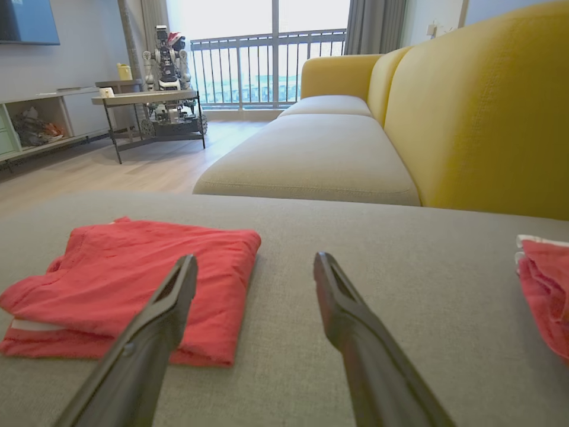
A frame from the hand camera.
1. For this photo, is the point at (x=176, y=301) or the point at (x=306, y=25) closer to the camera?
The point at (x=176, y=301).
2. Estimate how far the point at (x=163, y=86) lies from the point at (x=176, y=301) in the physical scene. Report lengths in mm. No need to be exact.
3185 mm.
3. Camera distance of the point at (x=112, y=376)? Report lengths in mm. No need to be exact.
54 mm.
